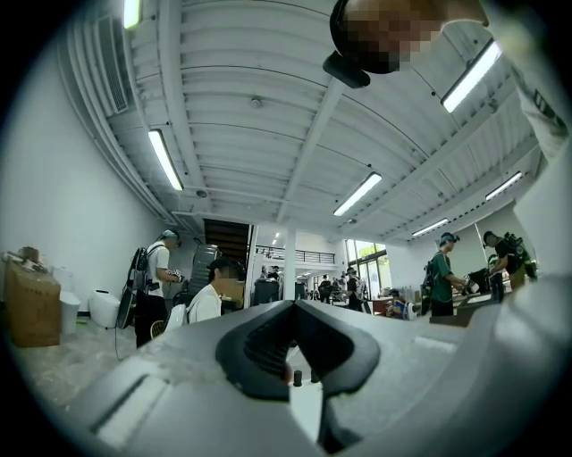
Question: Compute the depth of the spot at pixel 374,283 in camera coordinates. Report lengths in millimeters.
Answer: It's about 5291 millimeters away.

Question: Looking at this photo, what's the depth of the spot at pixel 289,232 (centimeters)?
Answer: It's 320.3 centimeters away.

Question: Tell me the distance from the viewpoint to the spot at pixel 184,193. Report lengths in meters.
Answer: 2.370 meters.

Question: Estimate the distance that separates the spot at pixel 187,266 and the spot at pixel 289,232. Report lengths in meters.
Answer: Just about 3.268 meters.

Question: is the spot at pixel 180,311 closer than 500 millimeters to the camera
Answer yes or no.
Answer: No

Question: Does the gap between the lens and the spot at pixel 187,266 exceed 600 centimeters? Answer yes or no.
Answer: No

